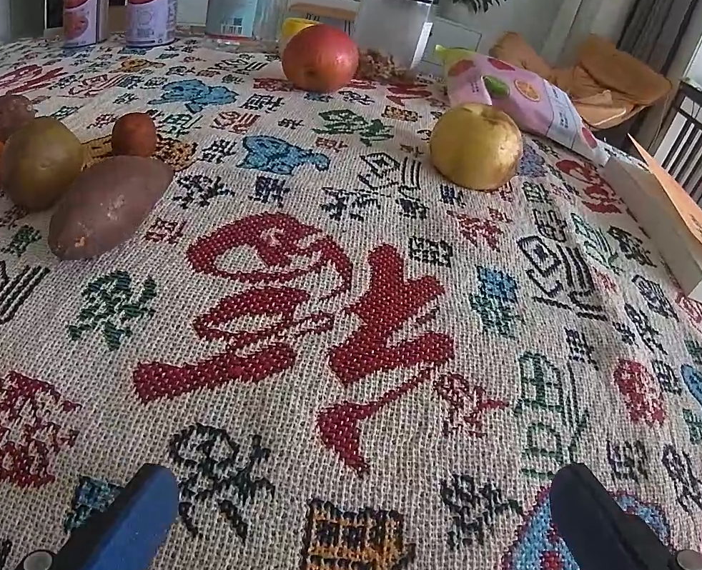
Q: Of the two, the yellow apple at x=477, y=147 and the snack bag at x=527, y=96, which is closest to the camera?
(A) the snack bag (B) the yellow apple
A: B
Q: When you look at this photo, can you tell me which of the two, the point at x=510, y=383 or the book at x=691, y=235, is positioned farther away from the camera that took it?
(A) the book at x=691, y=235 (B) the point at x=510, y=383
A: A
Q: Work out which of the point at x=633, y=247 and the point at x=467, y=563 is closer to the camera.
(A) the point at x=467, y=563 (B) the point at x=633, y=247
A: A
Q: Compute the depth of the point at x=126, y=536 in camera coordinates.
(A) 27 mm (B) 117 mm (C) 71 mm (D) 44 mm
A: C
Q: Which object has the greater depth, the point at x=36, y=323 or the point at x=104, y=47?
(A) the point at x=36, y=323 (B) the point at x=104, y=47
A: B
Q: How far off is the point at x=681, y=357 from whoever took this picture?
(A) 621 mm (B) 214 mm (C) 365 mm
A: B
Q: How far is the book at x=691, y=235 to the snack bag at x=527, y=96?
(A) 404 mm (B) 219 mm
A: B
Q: distance the point at x=510, y=383 and the yellow apple at x=477, y=147
(A) 296 mm (B) 163 mm
A: B
